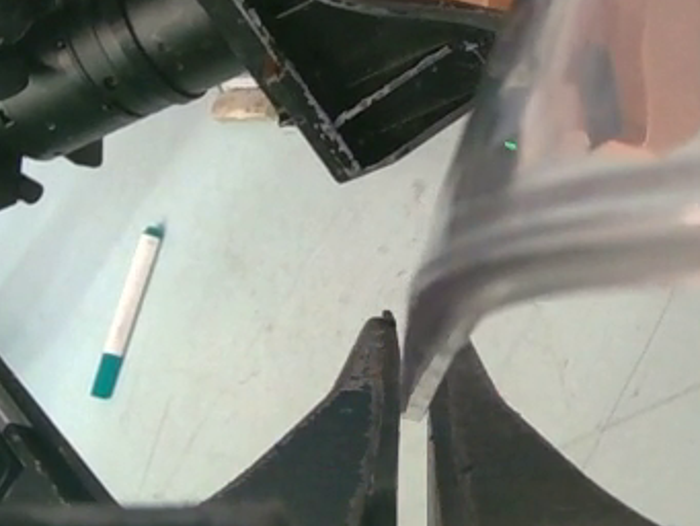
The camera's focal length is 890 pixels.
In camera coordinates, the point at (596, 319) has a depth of 42.5 centimetres.
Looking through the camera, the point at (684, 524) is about 37.3 centimetres away.
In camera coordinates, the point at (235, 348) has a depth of 56.5 centimetres.
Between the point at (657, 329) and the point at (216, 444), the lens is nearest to the point at (657, 329).
